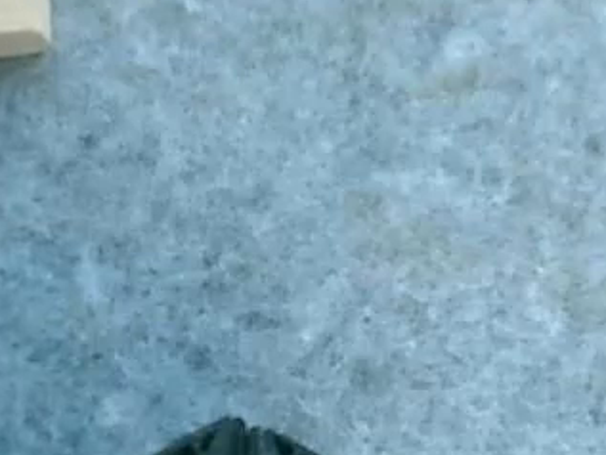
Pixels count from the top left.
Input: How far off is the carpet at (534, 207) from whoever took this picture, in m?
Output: Approximately 0.143 m.
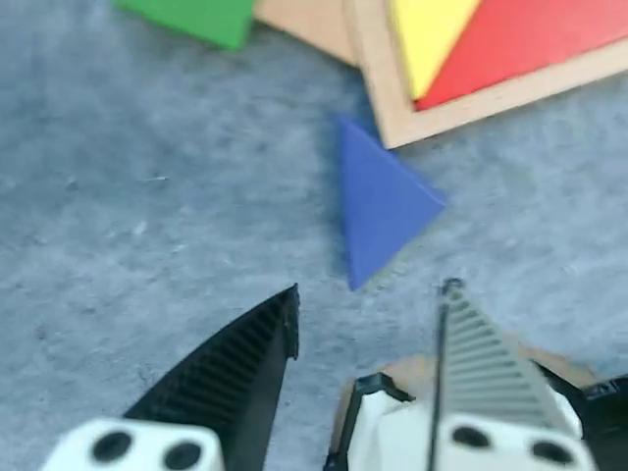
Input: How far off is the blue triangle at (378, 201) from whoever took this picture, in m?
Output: Approximately 0.147 m.
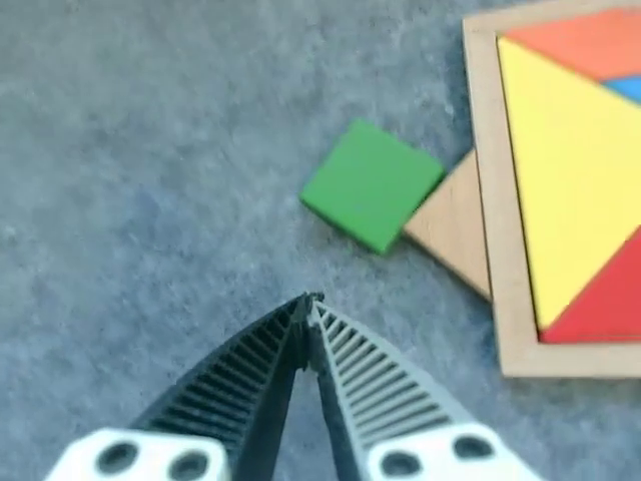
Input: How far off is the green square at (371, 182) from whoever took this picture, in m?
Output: Approximately 0.152 m.
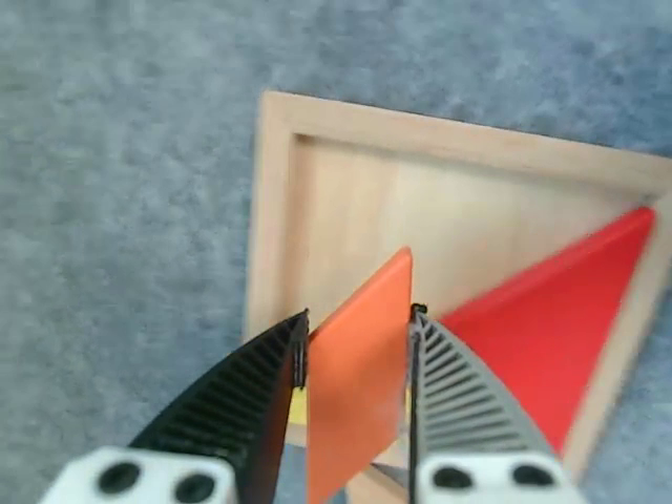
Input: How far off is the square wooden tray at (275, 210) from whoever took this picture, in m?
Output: Approximately 0.143 m.
